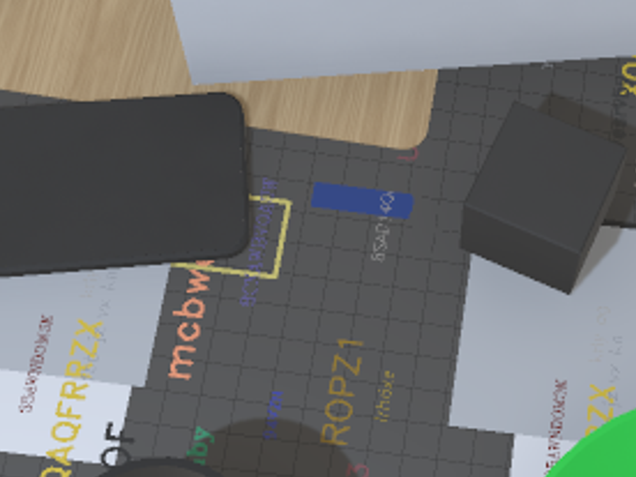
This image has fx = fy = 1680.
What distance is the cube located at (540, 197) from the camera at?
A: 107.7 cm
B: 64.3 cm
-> B
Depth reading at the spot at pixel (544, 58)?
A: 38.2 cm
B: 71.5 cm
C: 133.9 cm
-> B
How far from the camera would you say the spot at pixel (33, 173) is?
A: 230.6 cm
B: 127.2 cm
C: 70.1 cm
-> C
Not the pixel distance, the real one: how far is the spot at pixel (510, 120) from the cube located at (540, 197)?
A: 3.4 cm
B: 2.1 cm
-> A
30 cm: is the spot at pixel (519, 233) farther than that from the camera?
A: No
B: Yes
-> B
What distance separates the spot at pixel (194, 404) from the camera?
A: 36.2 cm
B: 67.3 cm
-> B
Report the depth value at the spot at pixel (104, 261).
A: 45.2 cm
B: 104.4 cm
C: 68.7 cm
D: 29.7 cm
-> C
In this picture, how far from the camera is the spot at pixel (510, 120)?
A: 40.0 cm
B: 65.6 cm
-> B
